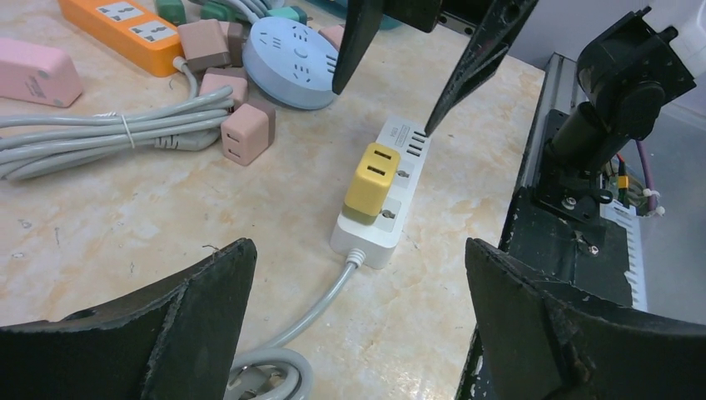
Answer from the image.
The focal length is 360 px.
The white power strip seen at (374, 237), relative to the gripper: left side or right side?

right

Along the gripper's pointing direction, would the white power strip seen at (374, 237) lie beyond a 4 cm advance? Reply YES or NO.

YES

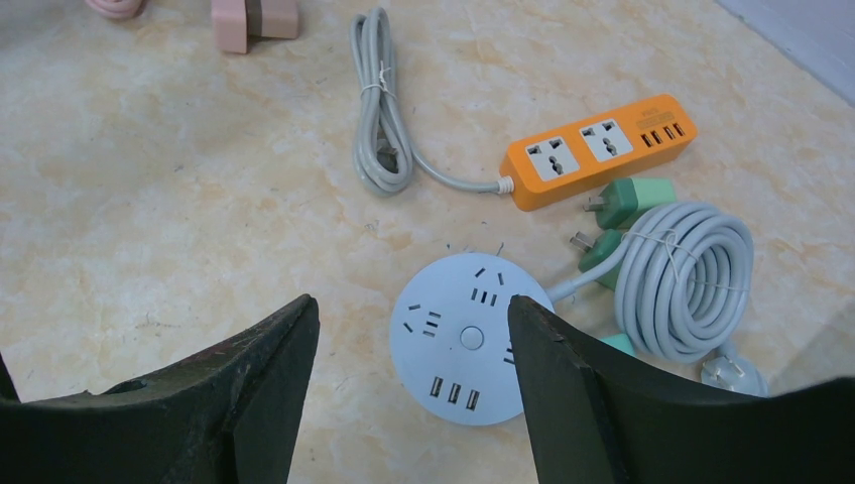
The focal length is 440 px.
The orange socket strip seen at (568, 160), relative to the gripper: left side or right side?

right

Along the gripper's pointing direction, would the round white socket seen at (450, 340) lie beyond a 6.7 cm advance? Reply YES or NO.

NO

